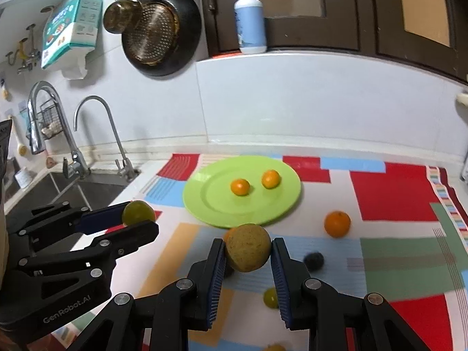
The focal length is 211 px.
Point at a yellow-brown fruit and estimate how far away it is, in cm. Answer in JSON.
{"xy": [248, 252], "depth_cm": 10.8}
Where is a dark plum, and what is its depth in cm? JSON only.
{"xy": [314, 260], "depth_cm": 24.1}
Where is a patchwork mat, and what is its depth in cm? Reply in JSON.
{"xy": [398, 191], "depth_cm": 35.1}
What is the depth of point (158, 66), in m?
0.389
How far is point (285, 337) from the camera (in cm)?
18.3
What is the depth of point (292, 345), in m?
0.174
